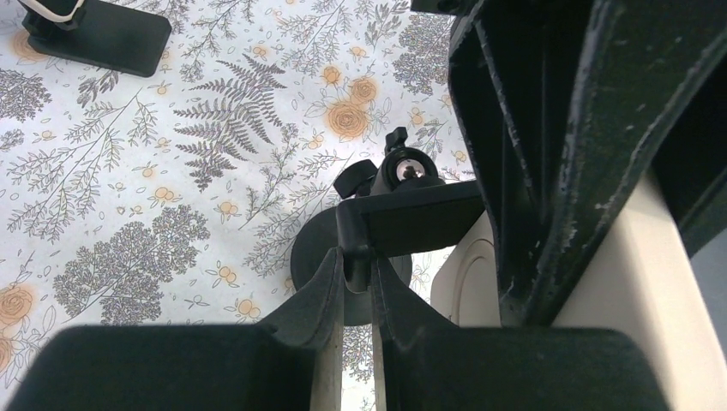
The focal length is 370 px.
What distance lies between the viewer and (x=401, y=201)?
0.15 meters

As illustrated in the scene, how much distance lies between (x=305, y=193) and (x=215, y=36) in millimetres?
201

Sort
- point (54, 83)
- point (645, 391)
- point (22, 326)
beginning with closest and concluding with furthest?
point (645, 391) → point (22, 326) → point (54, 83)

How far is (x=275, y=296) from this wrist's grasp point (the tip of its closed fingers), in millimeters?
209

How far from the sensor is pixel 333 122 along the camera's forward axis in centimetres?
39.0

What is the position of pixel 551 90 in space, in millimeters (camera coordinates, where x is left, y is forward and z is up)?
(-40, 78, 25)

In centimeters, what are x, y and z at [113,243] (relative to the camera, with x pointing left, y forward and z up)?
(22.2, 32.2, -3.0)

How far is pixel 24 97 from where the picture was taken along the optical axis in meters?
0.34

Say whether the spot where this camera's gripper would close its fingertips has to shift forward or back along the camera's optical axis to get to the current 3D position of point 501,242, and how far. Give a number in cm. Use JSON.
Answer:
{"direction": "back", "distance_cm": 4.9}

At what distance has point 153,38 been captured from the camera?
0.38 metres

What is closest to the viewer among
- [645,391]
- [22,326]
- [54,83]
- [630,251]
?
[645,391]

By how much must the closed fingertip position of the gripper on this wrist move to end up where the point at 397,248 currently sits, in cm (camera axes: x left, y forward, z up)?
(-1.7, 1.7, 0.1)

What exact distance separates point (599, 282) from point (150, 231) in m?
0.35

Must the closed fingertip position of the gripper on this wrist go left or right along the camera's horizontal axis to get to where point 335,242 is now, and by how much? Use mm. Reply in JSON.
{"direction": "left", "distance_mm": 25}

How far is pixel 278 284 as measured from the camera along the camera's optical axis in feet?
1.10

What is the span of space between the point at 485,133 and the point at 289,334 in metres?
0.07

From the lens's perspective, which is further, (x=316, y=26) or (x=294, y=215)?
(x=316, y=26)

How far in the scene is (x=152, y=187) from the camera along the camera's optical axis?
340mm

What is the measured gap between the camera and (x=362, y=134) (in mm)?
392

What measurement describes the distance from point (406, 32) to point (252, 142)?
22.8cm

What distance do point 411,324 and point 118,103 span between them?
0.40 meters

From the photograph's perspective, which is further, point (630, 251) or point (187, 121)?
point (187, 121)

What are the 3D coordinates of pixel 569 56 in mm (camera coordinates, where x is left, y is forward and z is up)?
(-40, 72, 30)

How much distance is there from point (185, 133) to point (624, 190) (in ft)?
1.24

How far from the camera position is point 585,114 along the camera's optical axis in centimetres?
5.6

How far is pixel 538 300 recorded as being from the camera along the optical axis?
8.2cm

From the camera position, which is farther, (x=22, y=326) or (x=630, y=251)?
(x=22, y=326)
